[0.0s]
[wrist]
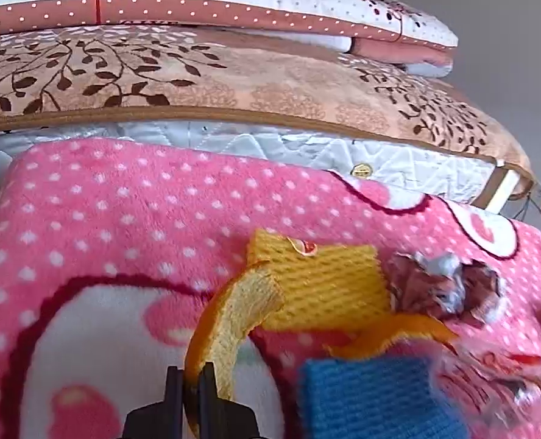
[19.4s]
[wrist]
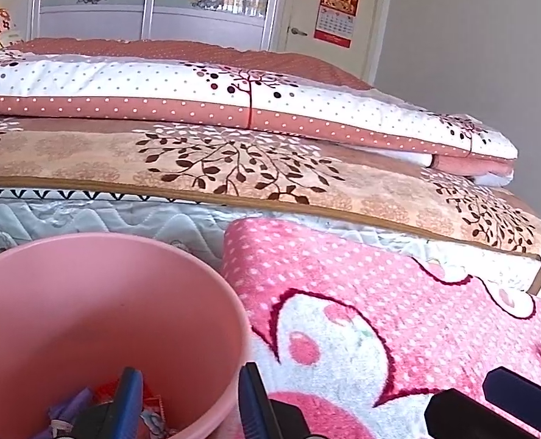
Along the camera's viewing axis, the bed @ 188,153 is 0.612 m out.
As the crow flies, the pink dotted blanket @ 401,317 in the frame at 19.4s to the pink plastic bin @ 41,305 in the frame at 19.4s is 0.350 m.
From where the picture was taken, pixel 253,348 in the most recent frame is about 0.256 m away.
